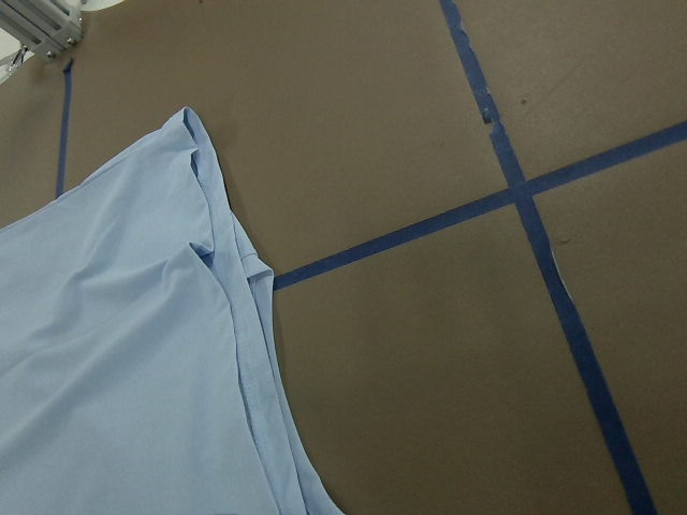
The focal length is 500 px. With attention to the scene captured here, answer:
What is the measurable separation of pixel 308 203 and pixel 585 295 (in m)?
0.187

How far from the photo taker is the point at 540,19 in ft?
1.050

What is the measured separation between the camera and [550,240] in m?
0.271

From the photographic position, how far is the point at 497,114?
310mm

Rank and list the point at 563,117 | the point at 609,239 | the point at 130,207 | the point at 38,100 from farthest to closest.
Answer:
the point at 38,100 > the point at 130,207 > the point at 563,117 > the point at 609,239

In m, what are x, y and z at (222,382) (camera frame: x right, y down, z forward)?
(-0.081, 0.084, 0.328)

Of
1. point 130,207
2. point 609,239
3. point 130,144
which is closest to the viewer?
point 609,239

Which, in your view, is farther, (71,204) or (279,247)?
(71,204)

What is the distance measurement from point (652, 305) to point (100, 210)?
42.7 cm

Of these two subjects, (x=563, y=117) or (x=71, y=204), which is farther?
(x=71, y=204)

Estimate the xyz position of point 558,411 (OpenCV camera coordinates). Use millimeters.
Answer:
(104, 76, 242)

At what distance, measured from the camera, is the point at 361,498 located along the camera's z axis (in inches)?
10.58

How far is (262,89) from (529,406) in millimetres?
313

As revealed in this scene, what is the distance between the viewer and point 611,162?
0.271 metres

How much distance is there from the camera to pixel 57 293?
43.0 centimetres

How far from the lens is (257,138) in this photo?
0.396 metres

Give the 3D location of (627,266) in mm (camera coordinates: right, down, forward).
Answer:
(143, 5, 250)

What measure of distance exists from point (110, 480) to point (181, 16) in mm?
426

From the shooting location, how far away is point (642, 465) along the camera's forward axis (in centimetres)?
22.1

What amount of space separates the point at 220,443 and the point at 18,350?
0.237 meters

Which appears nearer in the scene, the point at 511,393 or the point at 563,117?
the point at 511,393

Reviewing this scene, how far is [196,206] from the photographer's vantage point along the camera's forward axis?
395 mm

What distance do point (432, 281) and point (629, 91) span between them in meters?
0.154
